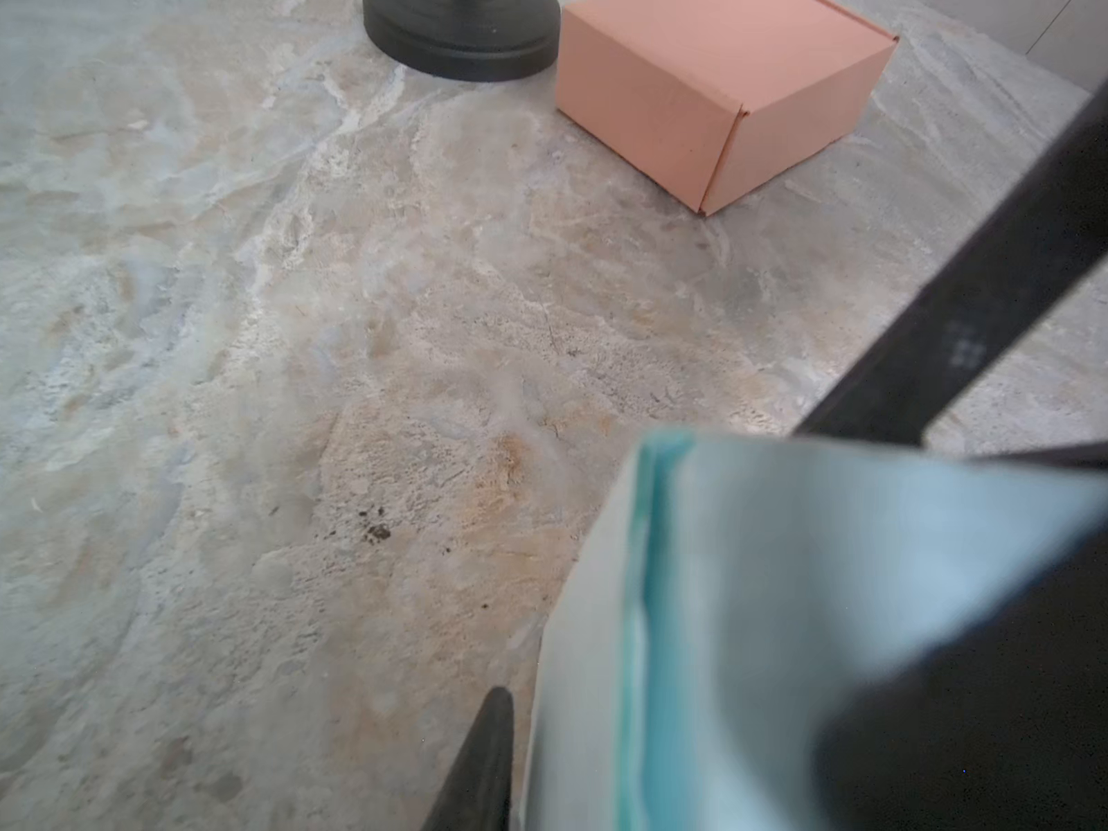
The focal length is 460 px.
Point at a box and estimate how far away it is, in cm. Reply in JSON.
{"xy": [715, 91], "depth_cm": 18.9}
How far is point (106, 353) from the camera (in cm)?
14.9
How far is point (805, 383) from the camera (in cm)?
17.9
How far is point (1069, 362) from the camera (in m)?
0.204
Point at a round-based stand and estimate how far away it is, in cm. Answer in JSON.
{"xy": [456, 39], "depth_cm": 24.3}
